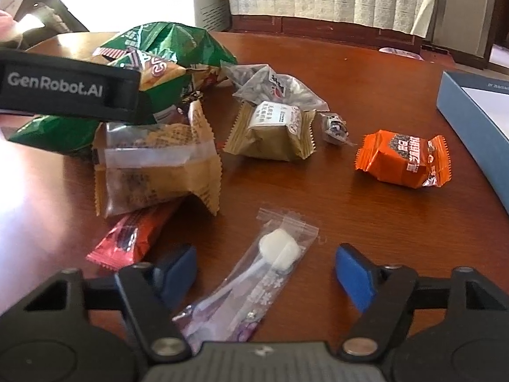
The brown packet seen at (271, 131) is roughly 0.057m across.
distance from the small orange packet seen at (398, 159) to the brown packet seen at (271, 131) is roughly 0.084m
